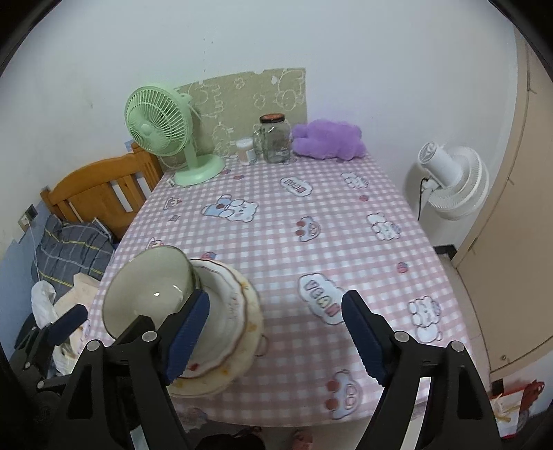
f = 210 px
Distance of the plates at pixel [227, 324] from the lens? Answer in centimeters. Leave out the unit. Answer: 25.2
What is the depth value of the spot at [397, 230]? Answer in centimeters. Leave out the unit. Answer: 38.4
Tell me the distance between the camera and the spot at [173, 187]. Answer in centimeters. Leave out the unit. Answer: 59.0
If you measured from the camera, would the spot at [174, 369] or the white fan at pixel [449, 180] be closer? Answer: spot at [174, 369]
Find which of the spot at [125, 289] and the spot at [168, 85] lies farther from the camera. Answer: spot at [168, 85]
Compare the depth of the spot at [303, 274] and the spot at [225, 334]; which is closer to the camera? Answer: spot at [225, 334]
